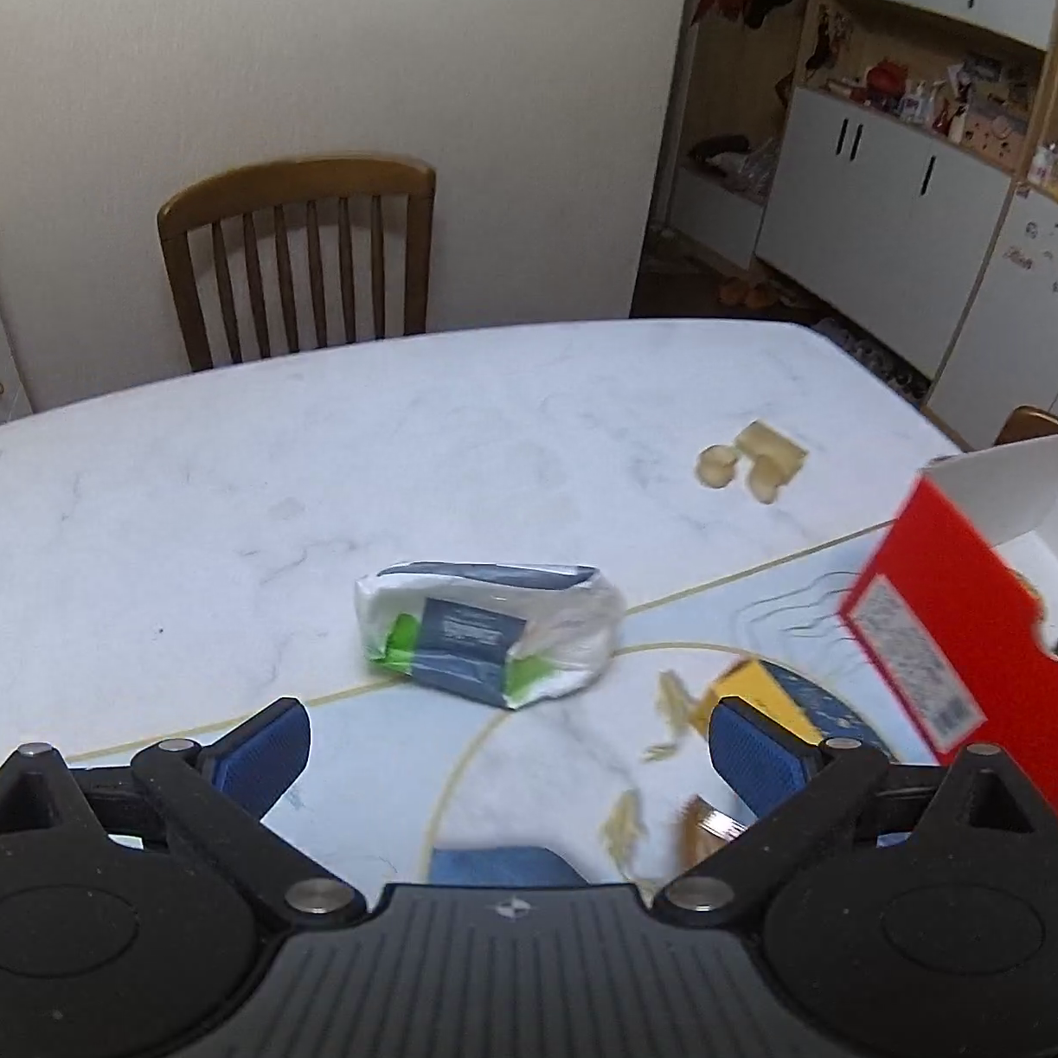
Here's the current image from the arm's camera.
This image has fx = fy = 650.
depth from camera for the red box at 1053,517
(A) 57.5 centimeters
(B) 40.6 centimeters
(B)
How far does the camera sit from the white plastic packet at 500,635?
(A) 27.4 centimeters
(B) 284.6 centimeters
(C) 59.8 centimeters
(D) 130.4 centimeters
(A)
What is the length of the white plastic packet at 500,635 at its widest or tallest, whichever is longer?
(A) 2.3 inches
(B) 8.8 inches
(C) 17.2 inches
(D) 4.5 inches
(D)
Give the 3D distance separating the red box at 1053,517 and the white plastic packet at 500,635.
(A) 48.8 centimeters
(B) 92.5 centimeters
(A)
